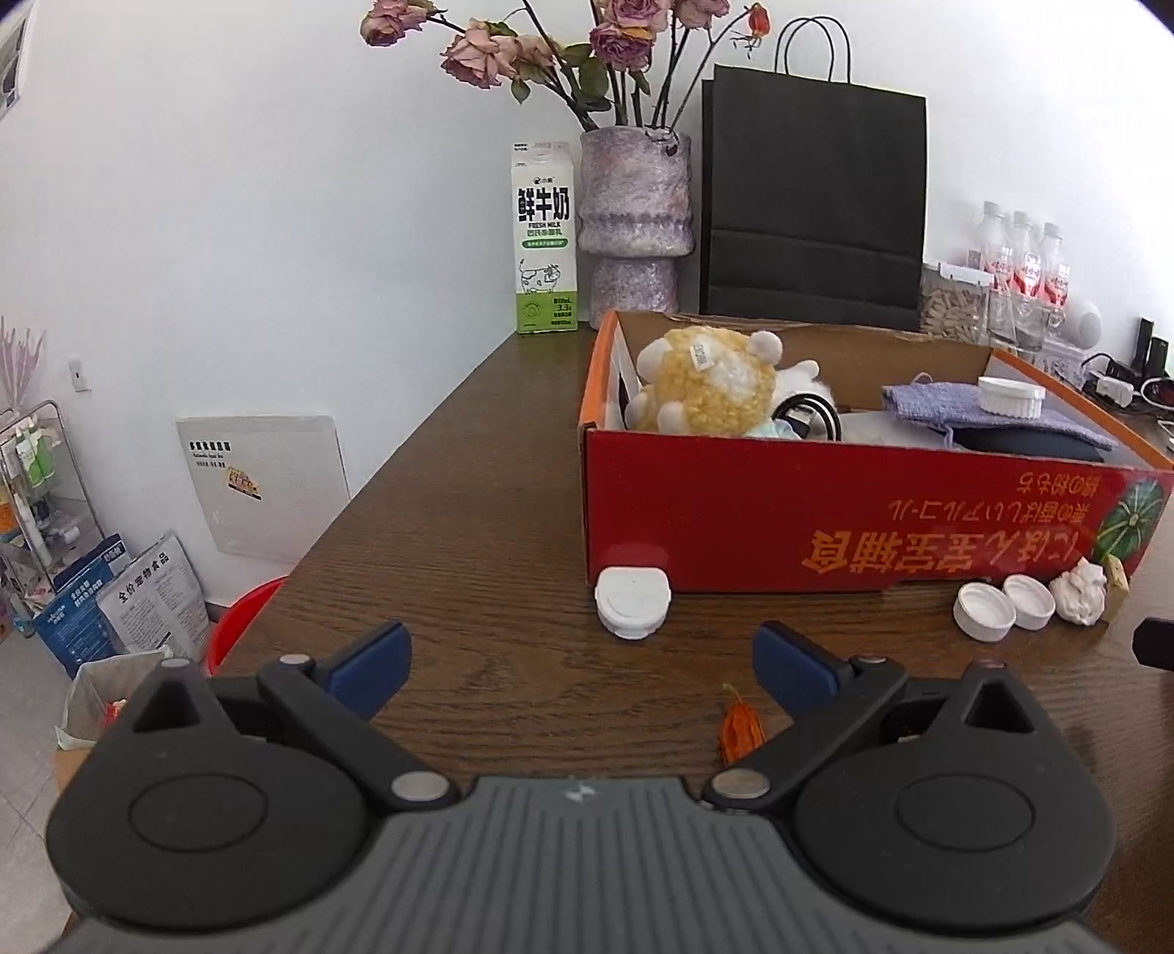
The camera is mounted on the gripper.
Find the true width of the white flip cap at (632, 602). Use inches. 1.1 inches
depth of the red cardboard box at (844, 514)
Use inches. 7.5 inches
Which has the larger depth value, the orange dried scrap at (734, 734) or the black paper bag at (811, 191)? The black paper bag
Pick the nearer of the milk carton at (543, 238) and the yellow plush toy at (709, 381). The yellow plush toy
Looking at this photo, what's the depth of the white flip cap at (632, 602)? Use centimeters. 20.1 centimeters
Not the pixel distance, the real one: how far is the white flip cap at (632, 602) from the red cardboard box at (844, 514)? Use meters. 0.087 meters
